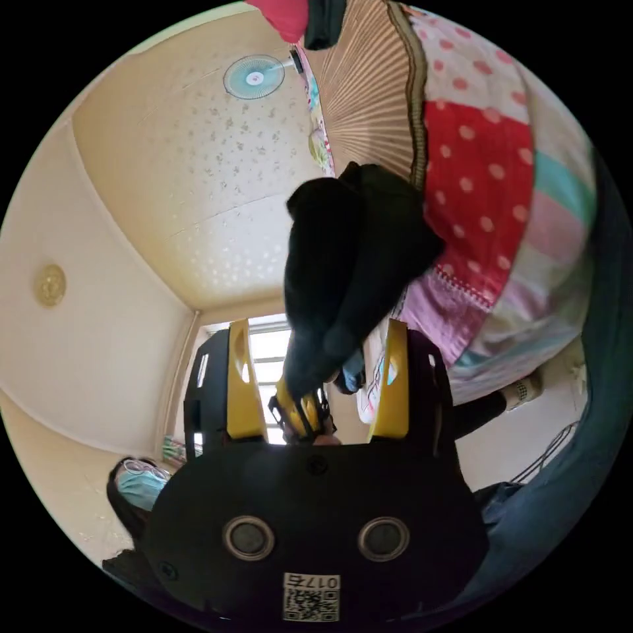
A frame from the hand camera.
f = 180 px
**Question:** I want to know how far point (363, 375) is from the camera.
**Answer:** ~32 inches

